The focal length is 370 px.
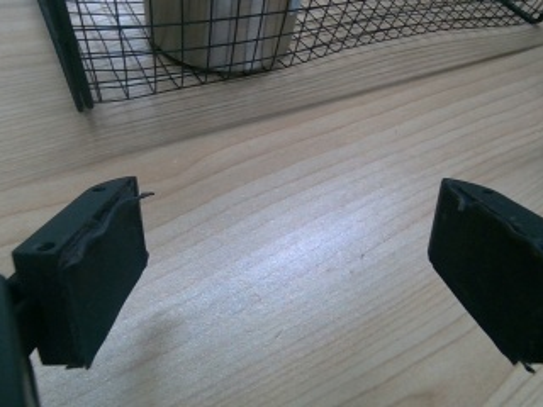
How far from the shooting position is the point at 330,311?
0.467 feet

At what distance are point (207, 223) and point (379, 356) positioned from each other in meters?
0.084

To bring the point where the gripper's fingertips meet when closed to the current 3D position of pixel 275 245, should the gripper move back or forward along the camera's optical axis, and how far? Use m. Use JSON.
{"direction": "forward", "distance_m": 0.043}

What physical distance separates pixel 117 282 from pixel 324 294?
3.35 inches

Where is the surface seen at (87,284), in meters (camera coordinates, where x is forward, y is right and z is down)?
(0.071, -0.036, 0.016)

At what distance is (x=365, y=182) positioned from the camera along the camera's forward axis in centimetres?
18.2

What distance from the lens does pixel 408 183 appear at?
0.613 ft

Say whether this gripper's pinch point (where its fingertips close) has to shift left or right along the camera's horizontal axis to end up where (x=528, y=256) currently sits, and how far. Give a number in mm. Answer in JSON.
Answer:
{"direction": "right", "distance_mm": 42}

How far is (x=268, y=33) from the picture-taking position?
195 mm

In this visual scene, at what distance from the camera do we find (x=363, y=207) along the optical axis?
173mm

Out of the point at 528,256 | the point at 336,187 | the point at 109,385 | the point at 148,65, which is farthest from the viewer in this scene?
the point at 148,65

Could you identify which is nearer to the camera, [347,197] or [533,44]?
[347,197]

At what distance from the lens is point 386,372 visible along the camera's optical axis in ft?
0.436

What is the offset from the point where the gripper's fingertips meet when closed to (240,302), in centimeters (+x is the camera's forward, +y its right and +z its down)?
(2.7, -2.0, 3.5)

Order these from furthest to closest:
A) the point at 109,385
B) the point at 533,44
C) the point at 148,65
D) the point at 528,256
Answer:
the point at 533,44
the point at 148,65
the point at 109,385
the point at 528,256

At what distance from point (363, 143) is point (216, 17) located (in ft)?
0.320

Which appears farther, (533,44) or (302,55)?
(533,44)

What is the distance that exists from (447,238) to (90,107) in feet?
0.522

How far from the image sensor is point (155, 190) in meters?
0.159

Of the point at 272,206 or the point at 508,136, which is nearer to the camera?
the point at 272,206

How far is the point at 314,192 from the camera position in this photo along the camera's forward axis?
0.173 meters

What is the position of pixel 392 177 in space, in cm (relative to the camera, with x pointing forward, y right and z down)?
(18.8, 6.1, -1.3)

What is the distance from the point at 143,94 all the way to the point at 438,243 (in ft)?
0.516

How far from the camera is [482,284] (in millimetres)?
85

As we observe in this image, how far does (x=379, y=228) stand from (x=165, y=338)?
102 mm

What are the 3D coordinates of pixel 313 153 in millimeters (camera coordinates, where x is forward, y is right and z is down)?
(187, 21, -25)

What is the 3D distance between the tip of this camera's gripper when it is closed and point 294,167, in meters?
0.071
